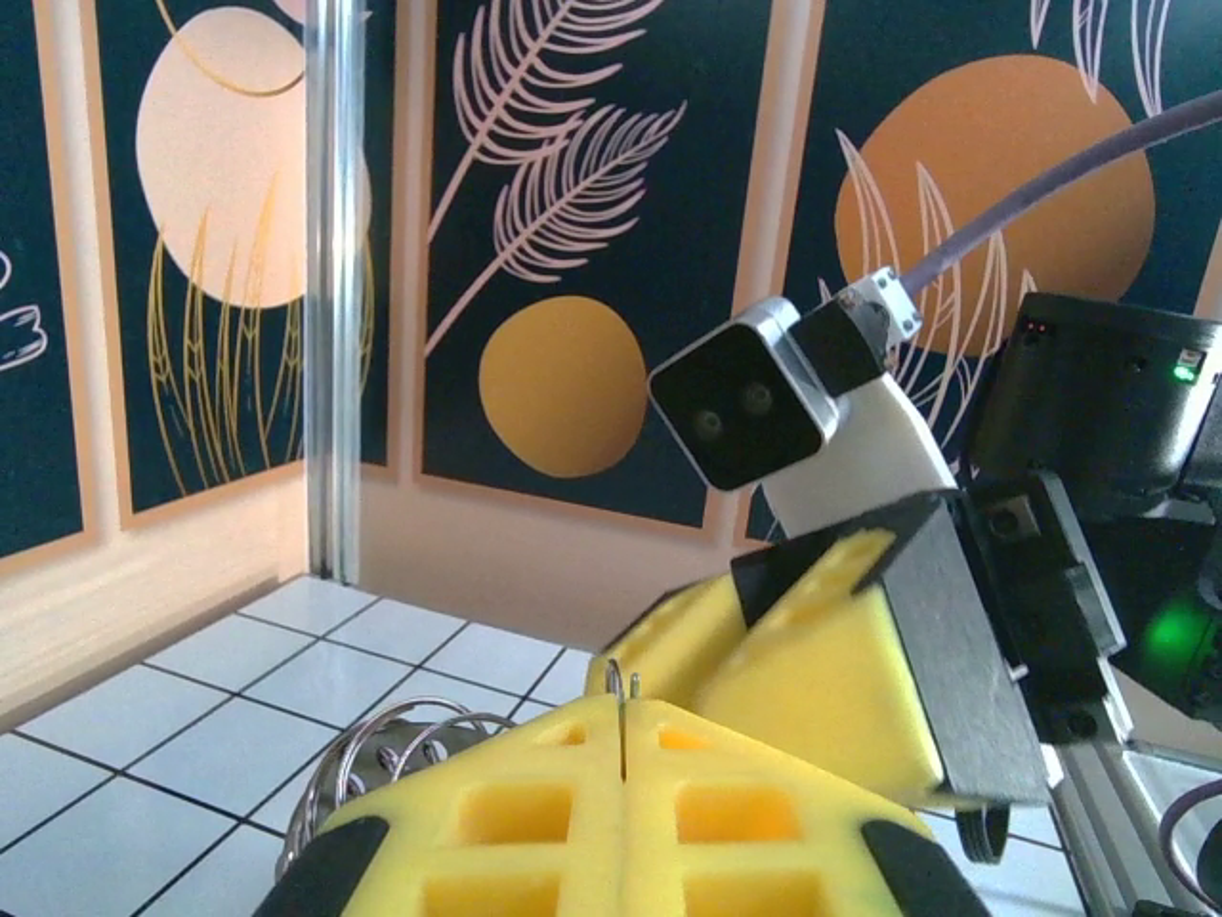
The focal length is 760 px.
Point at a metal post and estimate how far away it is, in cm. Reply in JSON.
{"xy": [329, 42], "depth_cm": 70.6}
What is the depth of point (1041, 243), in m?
0.59
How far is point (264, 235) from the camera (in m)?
0.70
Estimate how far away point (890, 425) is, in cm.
19.4
